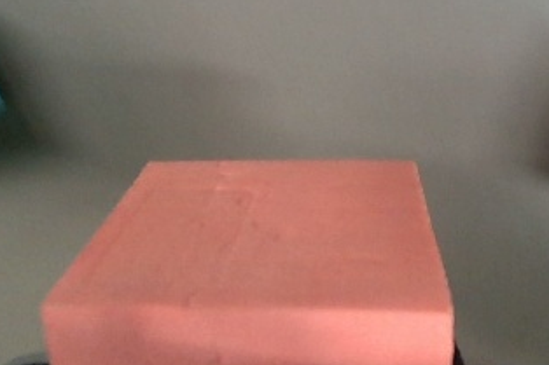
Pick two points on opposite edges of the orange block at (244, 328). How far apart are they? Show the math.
Real size: about 6.3 cm
Edge pixels: (44, 328), (451, 328)
Size in the image = 451 - 44 = 407 px
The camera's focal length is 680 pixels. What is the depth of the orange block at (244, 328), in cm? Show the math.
Distance = focal length * real size / size in the image = 680 * 6.3 / 407 = 10.5 cm
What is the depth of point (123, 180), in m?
0.289
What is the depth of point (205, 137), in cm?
28.2
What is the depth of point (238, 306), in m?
0.104
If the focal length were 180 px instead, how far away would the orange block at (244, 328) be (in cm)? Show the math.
Distance = focal length * real size / size in the image = 180 * 6.3 / 407 = 2.8 cm
